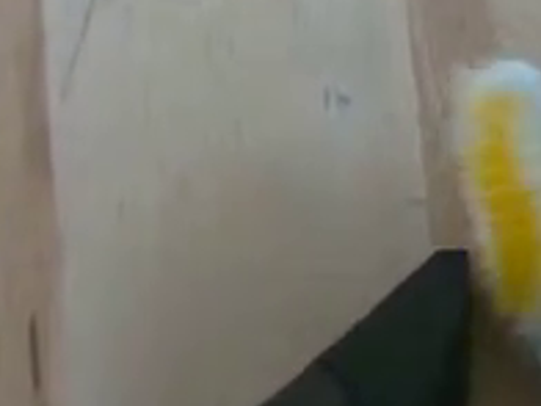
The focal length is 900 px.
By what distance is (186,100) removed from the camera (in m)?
0.11

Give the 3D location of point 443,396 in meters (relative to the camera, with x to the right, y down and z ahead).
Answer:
(0.015, 0.017, 0.078)

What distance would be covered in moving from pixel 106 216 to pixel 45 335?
15 millimetres

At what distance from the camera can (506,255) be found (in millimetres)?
103

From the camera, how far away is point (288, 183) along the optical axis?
0.11 meters

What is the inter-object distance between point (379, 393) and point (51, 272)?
0.05 m

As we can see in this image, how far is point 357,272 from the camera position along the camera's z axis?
0.361 ft

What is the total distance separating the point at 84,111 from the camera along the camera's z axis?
11.1 cm

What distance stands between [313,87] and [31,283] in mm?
39

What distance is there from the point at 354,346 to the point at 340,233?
0.03 metres

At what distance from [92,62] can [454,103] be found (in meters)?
0.04

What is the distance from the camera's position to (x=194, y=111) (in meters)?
0.11

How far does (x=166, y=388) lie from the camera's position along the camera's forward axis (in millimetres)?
110

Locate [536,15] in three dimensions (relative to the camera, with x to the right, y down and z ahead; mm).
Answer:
(34, -24, 111)

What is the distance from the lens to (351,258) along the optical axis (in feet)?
0.36

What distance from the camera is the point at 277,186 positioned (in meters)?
0.11

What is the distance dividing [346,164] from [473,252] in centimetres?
1.9

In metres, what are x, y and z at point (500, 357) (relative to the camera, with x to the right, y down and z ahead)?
(0.028, 0.019, 0.108)
